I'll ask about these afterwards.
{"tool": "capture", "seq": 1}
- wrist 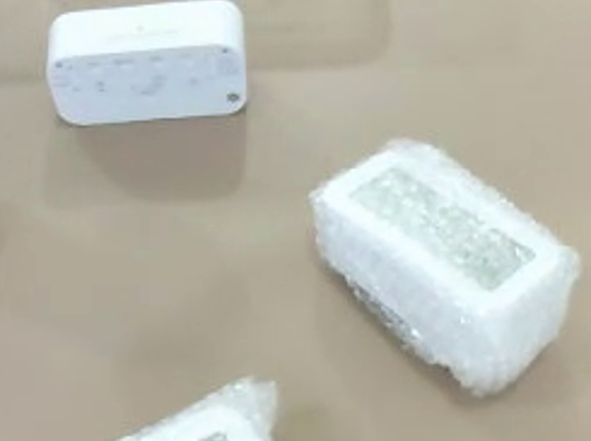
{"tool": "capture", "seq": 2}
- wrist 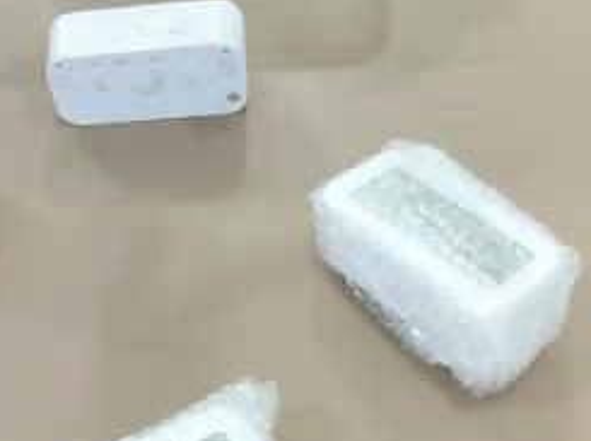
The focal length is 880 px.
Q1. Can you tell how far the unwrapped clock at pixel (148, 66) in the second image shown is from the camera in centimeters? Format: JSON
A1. {"result_cm": 57.2}

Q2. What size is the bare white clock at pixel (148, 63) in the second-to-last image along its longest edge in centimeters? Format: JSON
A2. {"result_cm": 13.5}

